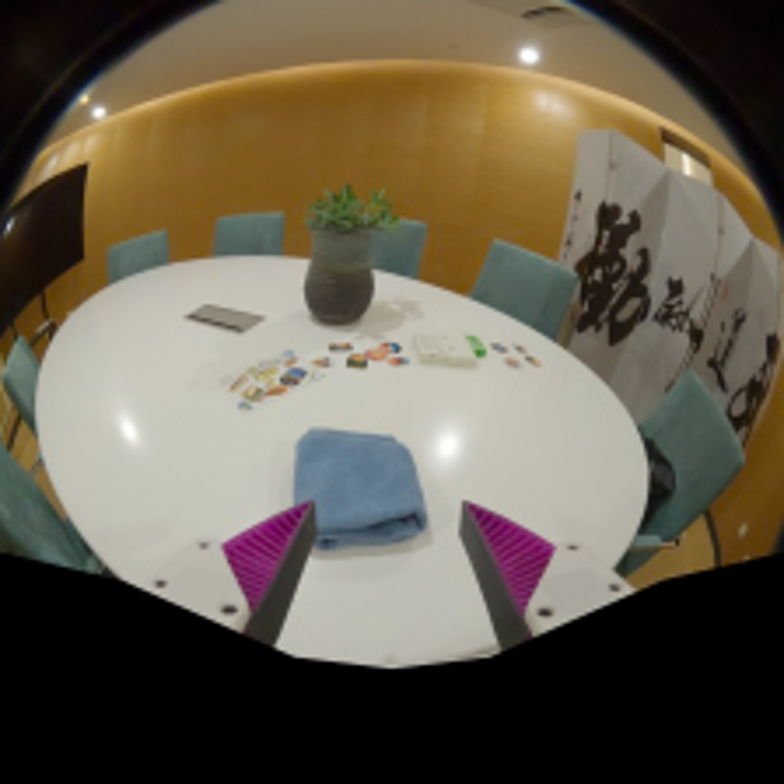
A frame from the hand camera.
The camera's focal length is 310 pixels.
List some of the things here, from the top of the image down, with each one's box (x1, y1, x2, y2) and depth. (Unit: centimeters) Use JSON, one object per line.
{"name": "green potted plant", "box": [304, 186, 399, 326], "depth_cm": 66.6}
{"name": "teal chair", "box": [214, 214, 284, 256], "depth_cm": 158.2}
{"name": "teal chair", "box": [371, 220, 427, 280], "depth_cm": 159.5}
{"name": "dark gray vase", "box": [304, 231, 374, 326], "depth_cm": 75.3}
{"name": "teal chair", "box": [469, 242, 578, 340], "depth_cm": 135.6}
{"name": "gray flat box", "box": [186, 304, 262, 332], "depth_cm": 84.1}
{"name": "colorful sticker", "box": [364, 343, 392, 360], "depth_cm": 77.6}
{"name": "folded blue cloth", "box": [294, 427, 427, 550], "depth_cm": 39.2}

